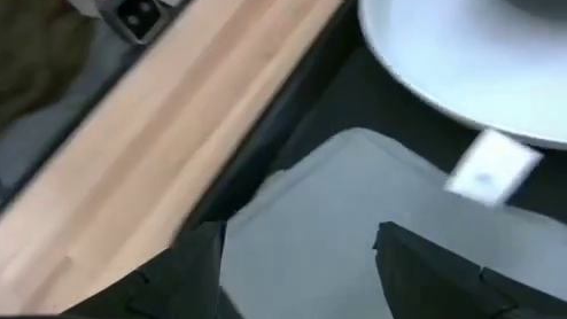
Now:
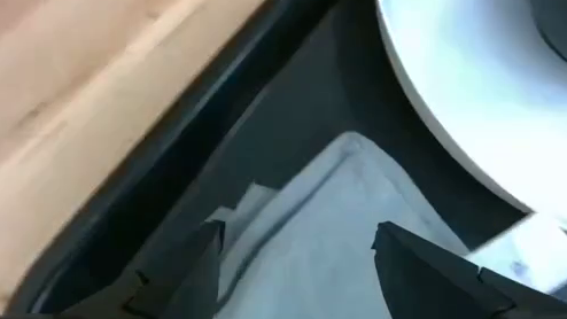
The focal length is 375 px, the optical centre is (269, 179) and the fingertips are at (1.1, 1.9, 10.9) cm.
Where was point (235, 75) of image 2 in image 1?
[288, 101]
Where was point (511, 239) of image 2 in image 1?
[477, 157]
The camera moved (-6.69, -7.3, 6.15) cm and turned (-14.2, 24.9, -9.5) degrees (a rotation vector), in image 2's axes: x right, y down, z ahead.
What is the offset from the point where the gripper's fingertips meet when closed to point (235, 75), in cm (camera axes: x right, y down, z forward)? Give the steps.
Match in image 1: (288, 101)
Lens distortion: small
Corrected for the turn = (288, 101) rotated by (14.2, -24.9, 9.5) degrees = (135, -24)
Disparity in x = 135 - 235 = -100 px
Pixels from centre = 135 - 269 = -134 px
Depth = (focal length * move right - pixels from centre * move ahead) / disparity = (375 * (-6.69) - (-134) * 6.15) / (-100) = (-2508.75 - (-824.1)) / (-100) = -1684.65 / (-100) = 16.8 cm
Right of the camera = (x - centre x) * depth / focal length = (235 - 269) * 16.8 / 375 = -1.5 cm
Down from the camera = (y - centre y) * depth / focal length = (75 - 179) * 16.8 / 375 = -4.7 cm
Offset = (right, down, depth) - fingertips = (-1.5, -4.7, 16.8) - (1.1, 1.9, 10.9) = (-2.6, -6.6, 5.9) cm
Between the fingers? no
